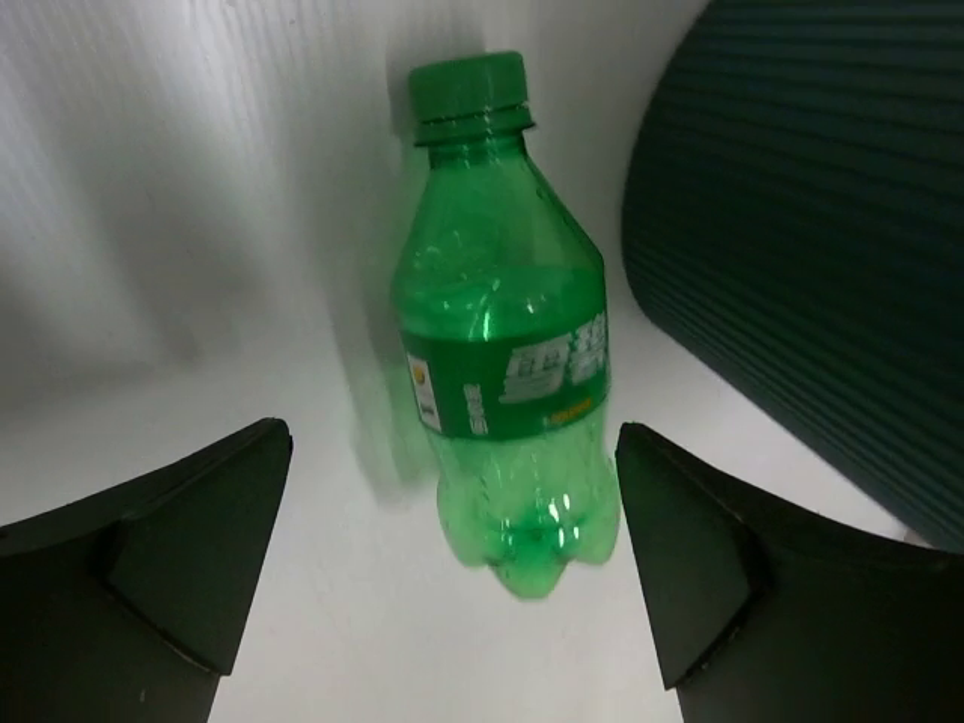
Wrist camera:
fingers to the green bottle forward along the gripper's axis - 2.0 centimetres
the green bottle left/right of gripper - right
